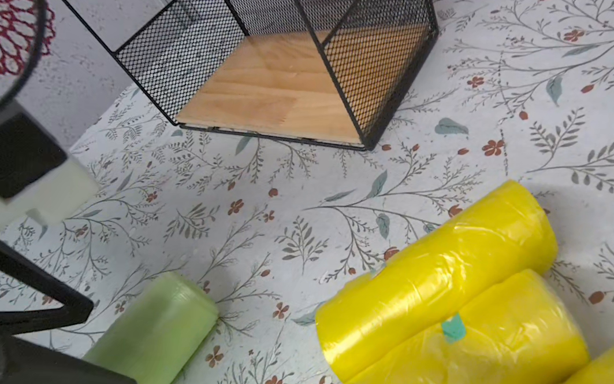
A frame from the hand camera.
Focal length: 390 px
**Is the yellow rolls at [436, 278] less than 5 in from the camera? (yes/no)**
No.

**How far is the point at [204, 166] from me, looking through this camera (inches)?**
The camera is 18.4 in from the point at [204, 166].

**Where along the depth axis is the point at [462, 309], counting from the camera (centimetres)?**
The camera is 17.4 cm from the point at [462, 309].

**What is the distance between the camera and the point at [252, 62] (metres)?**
About 0.542 m from the camera.

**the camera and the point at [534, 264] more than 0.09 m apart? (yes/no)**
Yes.

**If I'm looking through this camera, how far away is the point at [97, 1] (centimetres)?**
That's 76.8 cm.

